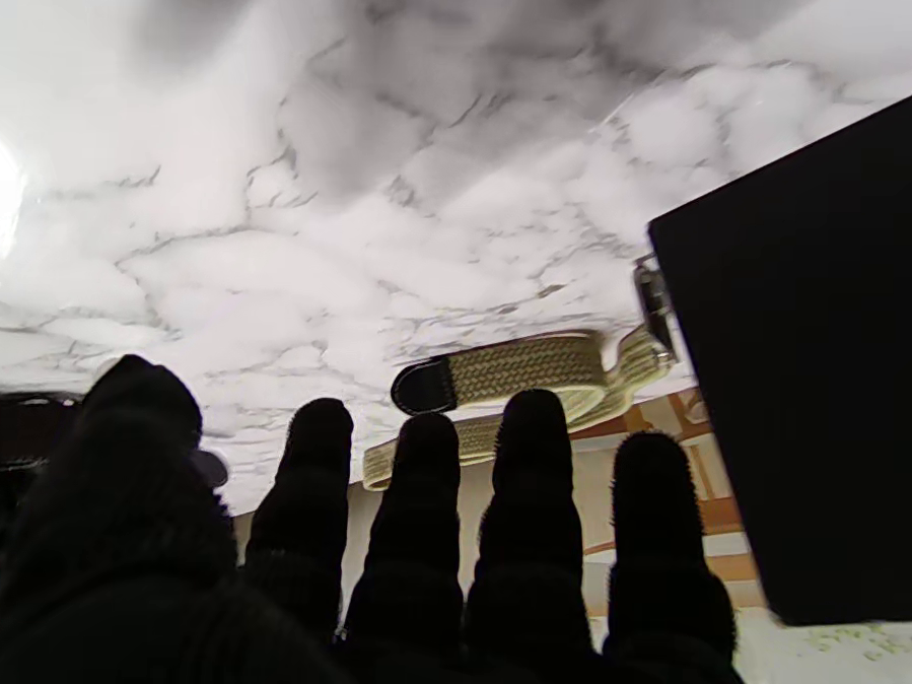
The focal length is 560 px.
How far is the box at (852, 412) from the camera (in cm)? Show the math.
Real size ≈ 15.1 cm
Edge pixels: (852, 125), (852, 623)
Apparent size = 623 − 125 = 498 px
Depth = focal length × real size ÷ apparent size = 560 × 15.1 ÷ 498 = 17.0 cm
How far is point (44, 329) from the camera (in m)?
0.245
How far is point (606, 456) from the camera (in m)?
0.604
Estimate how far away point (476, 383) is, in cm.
32.4
